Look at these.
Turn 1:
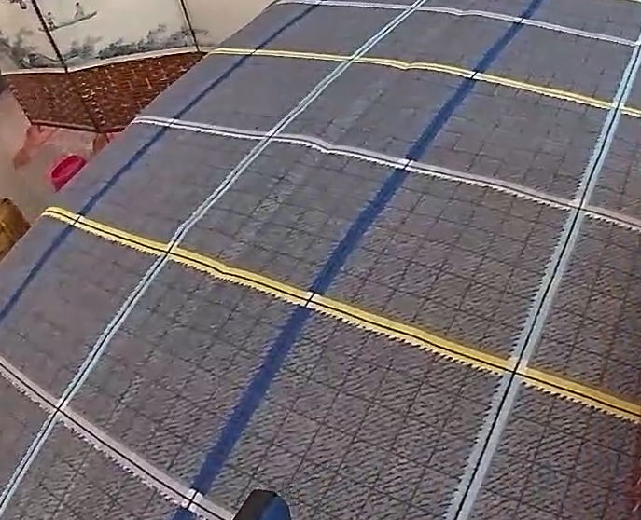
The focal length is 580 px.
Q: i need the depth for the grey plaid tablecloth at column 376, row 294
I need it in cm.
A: 27.5
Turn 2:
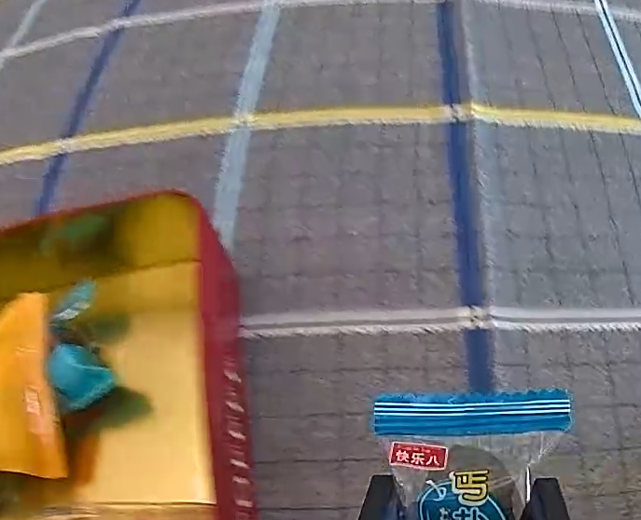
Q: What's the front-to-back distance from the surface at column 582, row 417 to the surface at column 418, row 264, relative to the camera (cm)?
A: 4.2
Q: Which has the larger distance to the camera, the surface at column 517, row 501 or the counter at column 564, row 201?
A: counter at column 564, row 201
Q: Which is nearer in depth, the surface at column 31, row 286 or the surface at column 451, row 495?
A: surface at column 451, row 495
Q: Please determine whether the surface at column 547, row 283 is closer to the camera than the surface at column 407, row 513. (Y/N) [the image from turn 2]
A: N.
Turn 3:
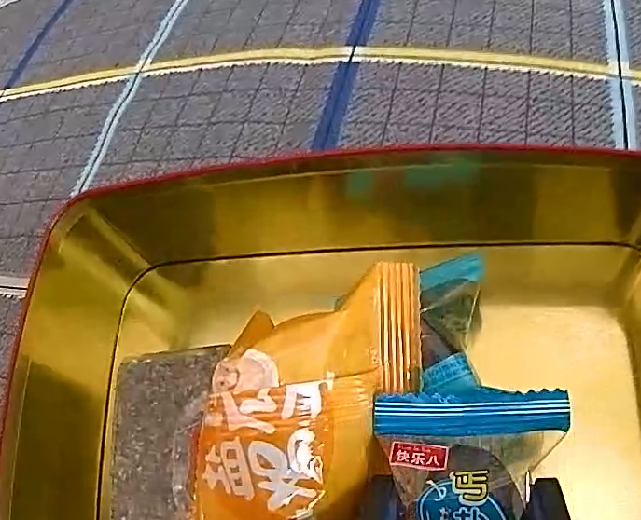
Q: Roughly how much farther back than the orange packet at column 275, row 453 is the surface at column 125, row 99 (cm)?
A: 14.5
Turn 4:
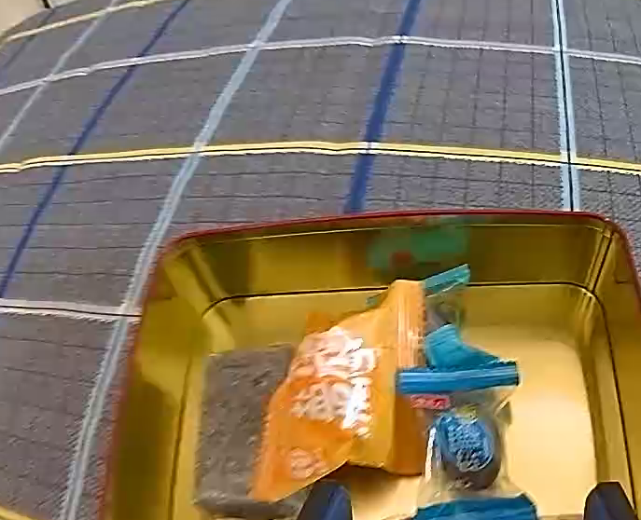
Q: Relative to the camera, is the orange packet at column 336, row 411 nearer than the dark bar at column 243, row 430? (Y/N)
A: Y.
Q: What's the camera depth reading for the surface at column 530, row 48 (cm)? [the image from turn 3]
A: 20.5
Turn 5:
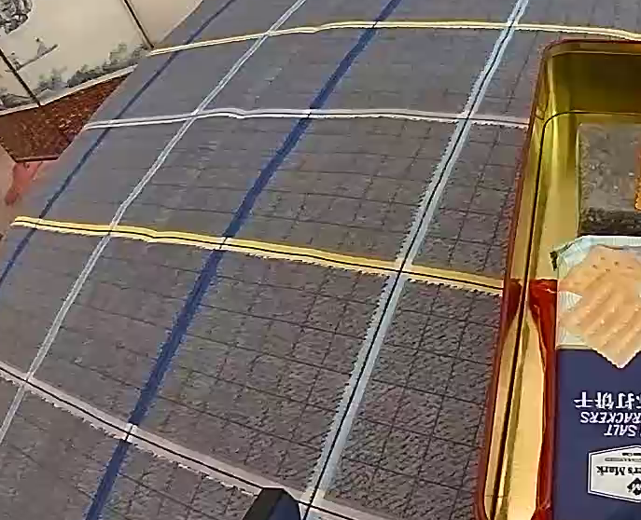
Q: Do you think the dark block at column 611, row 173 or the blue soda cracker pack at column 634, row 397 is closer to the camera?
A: blue soda cracker pack
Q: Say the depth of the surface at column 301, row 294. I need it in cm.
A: 26.8
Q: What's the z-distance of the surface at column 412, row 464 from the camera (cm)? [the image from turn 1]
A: 21.3
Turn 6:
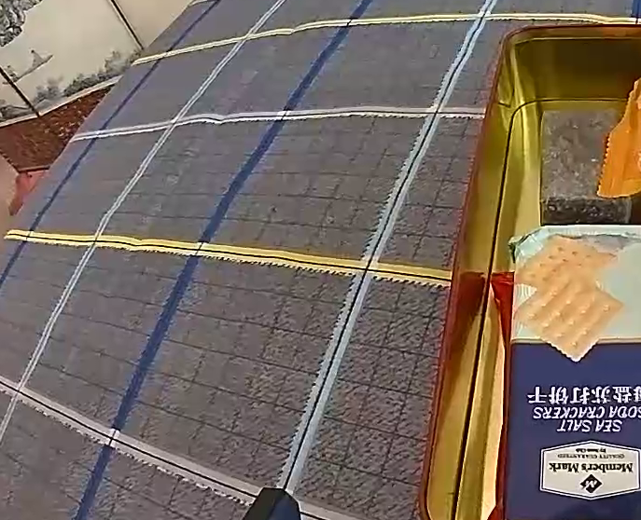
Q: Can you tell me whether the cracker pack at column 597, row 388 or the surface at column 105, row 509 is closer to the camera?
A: cracker pack at column 597, row 388
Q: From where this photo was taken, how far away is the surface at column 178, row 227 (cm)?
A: 33.6
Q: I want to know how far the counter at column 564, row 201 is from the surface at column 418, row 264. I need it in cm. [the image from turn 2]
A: 7.4
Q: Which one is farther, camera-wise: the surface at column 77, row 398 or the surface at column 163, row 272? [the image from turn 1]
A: surface at column 163, row 272
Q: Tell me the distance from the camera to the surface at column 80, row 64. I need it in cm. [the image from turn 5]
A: 139.2
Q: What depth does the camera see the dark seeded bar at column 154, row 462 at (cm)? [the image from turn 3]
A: 13.4
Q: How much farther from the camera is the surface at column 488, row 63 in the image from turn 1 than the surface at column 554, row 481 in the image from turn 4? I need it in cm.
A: 21.8
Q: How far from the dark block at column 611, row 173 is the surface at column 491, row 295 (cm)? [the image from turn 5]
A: 7.3
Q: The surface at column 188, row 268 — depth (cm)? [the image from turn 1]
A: 32.0
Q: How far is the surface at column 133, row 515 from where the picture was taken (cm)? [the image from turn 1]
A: 22.7
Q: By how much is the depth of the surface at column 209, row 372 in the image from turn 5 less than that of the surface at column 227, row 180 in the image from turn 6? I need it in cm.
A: 8.4
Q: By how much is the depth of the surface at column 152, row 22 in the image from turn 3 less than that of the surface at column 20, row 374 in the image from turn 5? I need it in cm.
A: 4.3
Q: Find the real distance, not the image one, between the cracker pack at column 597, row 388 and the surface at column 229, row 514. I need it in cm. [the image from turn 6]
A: 15.0
